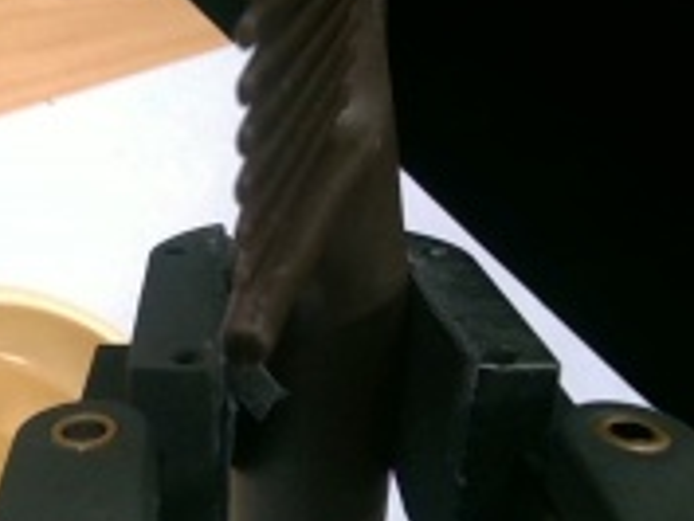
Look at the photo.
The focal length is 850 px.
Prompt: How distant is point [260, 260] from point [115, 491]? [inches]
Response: approx. 1.1 inches

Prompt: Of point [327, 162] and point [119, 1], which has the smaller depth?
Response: point [327, 162]

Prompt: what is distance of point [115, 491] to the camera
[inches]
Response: approx. 2.5 inches

